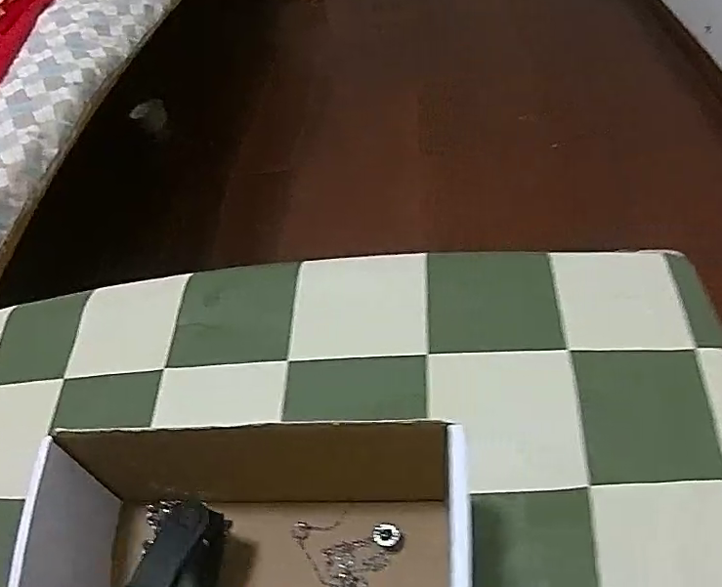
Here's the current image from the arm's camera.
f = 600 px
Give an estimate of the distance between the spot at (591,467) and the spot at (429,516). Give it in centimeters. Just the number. 8
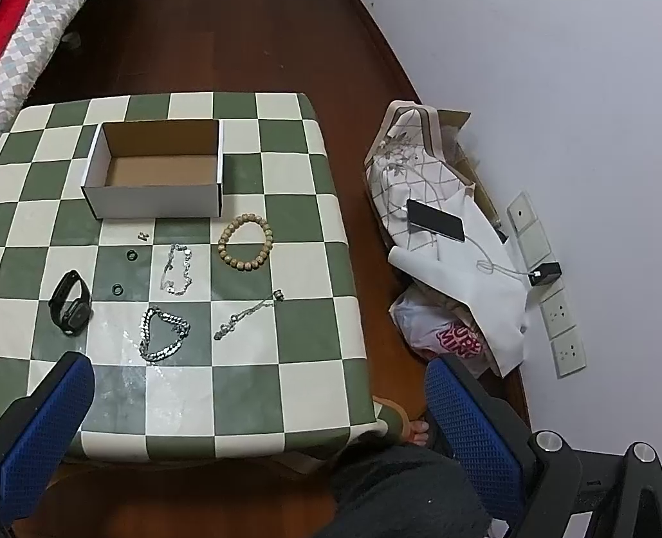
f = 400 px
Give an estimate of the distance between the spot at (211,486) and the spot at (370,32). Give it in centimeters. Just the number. 189
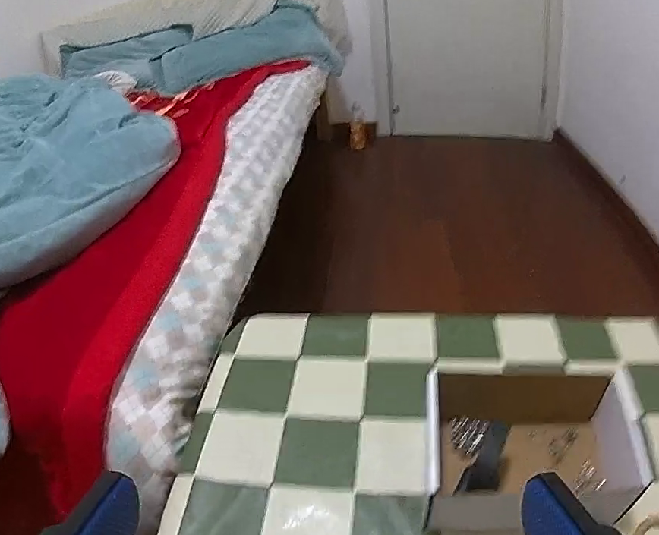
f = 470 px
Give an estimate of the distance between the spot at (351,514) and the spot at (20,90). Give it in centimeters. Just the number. 138
